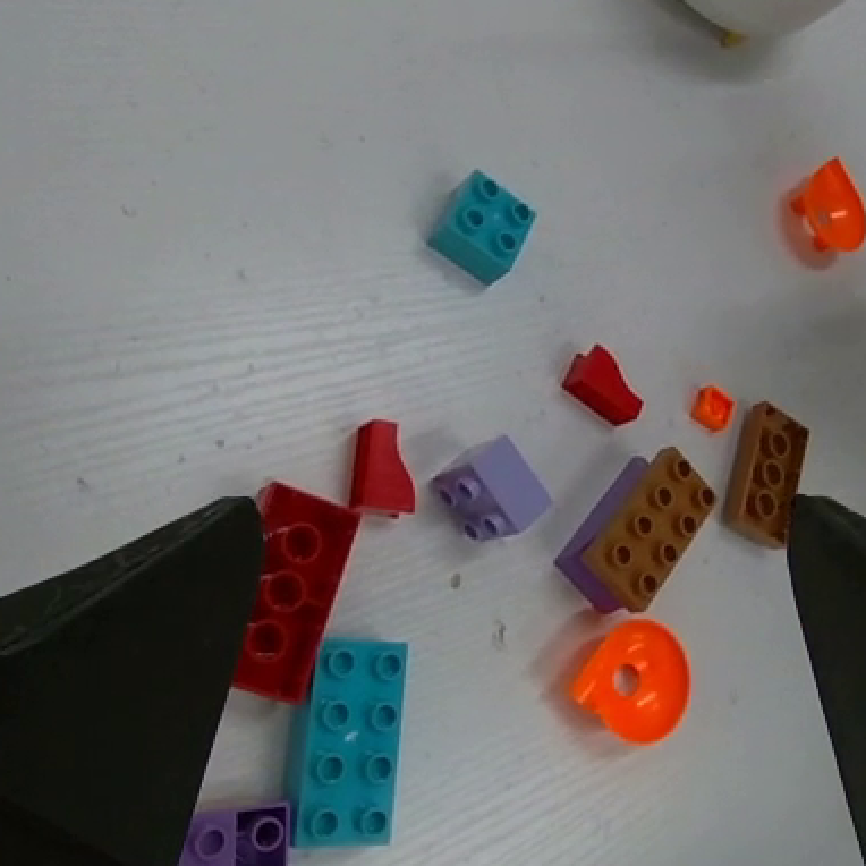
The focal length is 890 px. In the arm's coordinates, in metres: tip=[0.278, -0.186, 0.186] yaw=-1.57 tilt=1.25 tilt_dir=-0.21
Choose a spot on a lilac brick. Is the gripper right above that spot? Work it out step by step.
Lilac brick: pixel (493, 495)
Going straight down, the gripper lands at: (272, 599)
Error right in the image ≈ 0.071 m
Error up in the image ≈ 0.039 m
Image right, in the arm's axes = (cos(yaw), sin(yaw)) = (cos(-1.57), sin(-1.57)) = (0.001, -1.000)
Image up, in the arm's axes = (-sin(yaw), cos(yaw)) = (1.000, 0.001)
Move = error right × image right + error up × image up = 0.071 × (0.001, -1.000) + 0.039 × (1.000, 0.001) = (0.039, -0.071) m
New position = tip + move = (0.278, -0.186) + (0.039, -0.071) = (0.317, -0.257) m
Length of the move = √(0.039² + (-0.071)²) = 0.081 m
Lined up (within 0.02 m)? 0.081 ≥ 0.02, so no
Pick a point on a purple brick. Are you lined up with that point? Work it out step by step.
Purple brick: pixel (620, 490)
Going straight down, the gripper lands at: (272, 599)
Error right in the image ≈ 0.142 m
Error up in the image ≈ 0.052 m
Image right, in the arm's axes = (cos(yaw), sin(yaw)) = (cos(-1.57), sin(-1.57)) = (0.001, -1.000)
Image up, in the arm's axes = (-sin(yaw), cos(yaw)) = (1.000, 0.001)
Move = error right × image right + error up × image up = 0.142 × (0.001, -1.000) + 0.052 × (1.000, 0.001) = (0.052, -0.142) m
New position = tip + move = (0.278, -0.186) + (0.052, -0.142) = (0.330, -0.328) m
Length of the move = √(0.052² + (-0.142)²) = 0.151 m
Lined up (within 0.02 m)? 0.151 ≥ 0.02, so no
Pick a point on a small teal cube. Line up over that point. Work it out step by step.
Small teal cube: pixel (484, 230)
Going straight down, the gripper lands at: (272, 599)
Error right in the image ≈ 0.069 m
Error up in the image ≈ 0.147 m
Image right, in the arm's axes = (cos(yaw), sin(yaw)) = (cos(-1.57), sin(-1.57)) = (0.001, -1.000)
Image up, in the arm's axes = (-sin(yaw), cos(yaw)) = (1.000, 0.001)
Move = error right × image right + error up × image up = 0.069 × (0.001, -1.000) + 0.147 × (1.000, 0.001) = (0.147, -0.069) m
New position = tip + move = (0.278, -0.186) + (0.147, -0.069) = (0.425, -0.255) m
Length of the move = √(0.147² + (-0.069)²) = 0.162 m
Already lined up (within 0.02 m)? 0.162 ≥ 0.02, so no
